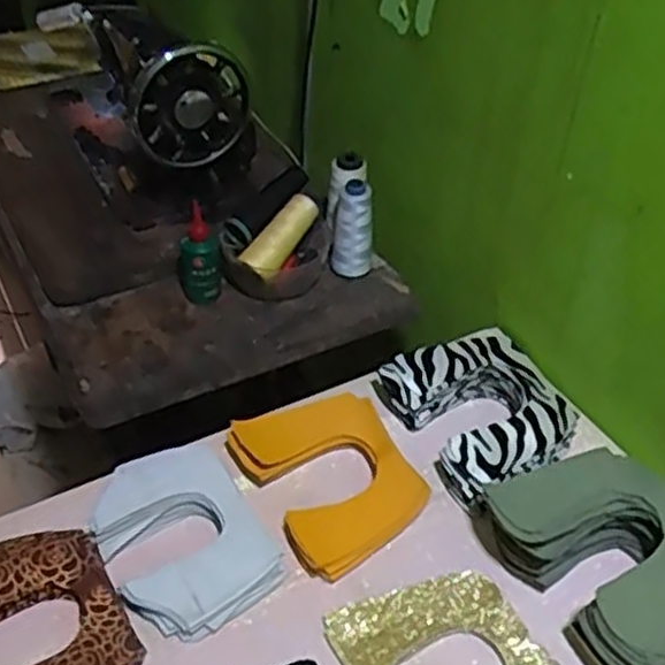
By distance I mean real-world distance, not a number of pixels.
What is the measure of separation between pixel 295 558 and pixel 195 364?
26.4 cm

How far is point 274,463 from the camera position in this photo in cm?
72.9

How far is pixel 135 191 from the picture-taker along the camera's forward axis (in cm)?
104.9

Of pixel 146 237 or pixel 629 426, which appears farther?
pixel 146 237

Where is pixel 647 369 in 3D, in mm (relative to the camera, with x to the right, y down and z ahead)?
(269, 32, 727)

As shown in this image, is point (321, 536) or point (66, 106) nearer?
point (321, 536)

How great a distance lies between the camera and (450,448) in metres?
0.73

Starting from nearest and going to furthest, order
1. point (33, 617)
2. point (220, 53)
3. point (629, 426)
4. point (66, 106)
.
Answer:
point (33, 617), point (629, 426), point (220, 53), point (66, 106)

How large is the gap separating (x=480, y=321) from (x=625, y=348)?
0.619 feet

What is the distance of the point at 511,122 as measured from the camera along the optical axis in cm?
80.8

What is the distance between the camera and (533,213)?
31.83 inches

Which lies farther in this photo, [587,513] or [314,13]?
[314,13]

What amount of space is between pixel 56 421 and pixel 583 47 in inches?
51.51

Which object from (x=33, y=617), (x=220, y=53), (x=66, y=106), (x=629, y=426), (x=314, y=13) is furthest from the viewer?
(x=66, y=106)

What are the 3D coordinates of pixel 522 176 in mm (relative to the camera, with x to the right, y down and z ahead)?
(182, -149, 812)

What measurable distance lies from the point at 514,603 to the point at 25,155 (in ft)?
2.85

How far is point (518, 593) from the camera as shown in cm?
66.5

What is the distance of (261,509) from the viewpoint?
701 millimetres

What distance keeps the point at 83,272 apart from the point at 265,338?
255 mm

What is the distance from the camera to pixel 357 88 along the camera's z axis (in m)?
1.05

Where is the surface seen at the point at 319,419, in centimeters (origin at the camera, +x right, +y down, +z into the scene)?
(-1.2, 7.9, 76.3)

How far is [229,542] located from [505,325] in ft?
1.24

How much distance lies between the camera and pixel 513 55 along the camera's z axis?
789 mm
